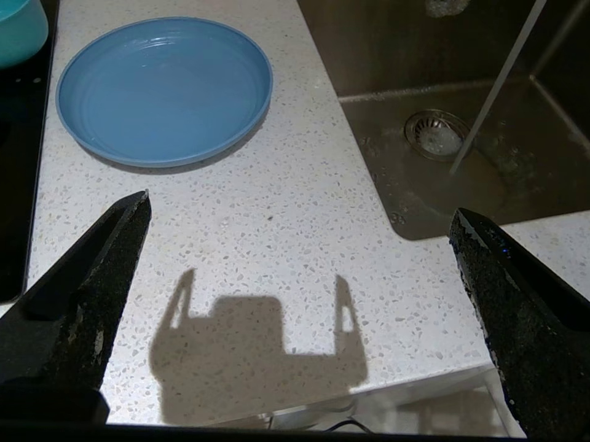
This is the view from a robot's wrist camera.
**Question:** Would pulling the drain to the left bring it closer to the centre of the photo?
A: no
B: yes
**Answer:** B: yes

**Question:** Moving the drain away from the photo's centre by pushing: which side is the pusher on, right or left?
A: right
B: left
**Answer:** B: left

